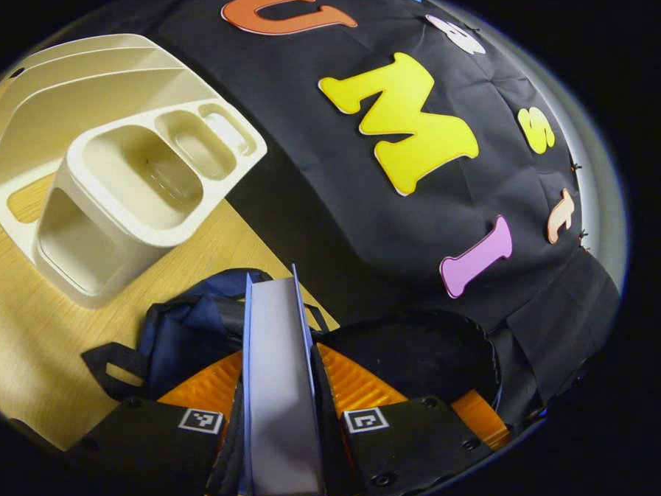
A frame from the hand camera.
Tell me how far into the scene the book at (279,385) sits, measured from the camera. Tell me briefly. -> About 3.8 inches from the camera.
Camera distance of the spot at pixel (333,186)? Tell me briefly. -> That's 19.3 inches.
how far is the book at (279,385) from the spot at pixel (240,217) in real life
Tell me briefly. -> Around 18.4 inches, point to point.
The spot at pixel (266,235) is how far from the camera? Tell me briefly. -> Looks like 21.1 inches.
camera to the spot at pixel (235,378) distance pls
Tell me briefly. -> Estimated at 3.7 inches.
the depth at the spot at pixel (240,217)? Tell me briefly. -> The camera is 19.6 inches from the spot at pixel (240,217).
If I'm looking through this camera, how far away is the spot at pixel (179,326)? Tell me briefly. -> Looks like 6.7 inches.
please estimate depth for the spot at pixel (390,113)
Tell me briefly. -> Roughly 17.1 inches from the viewpoint.
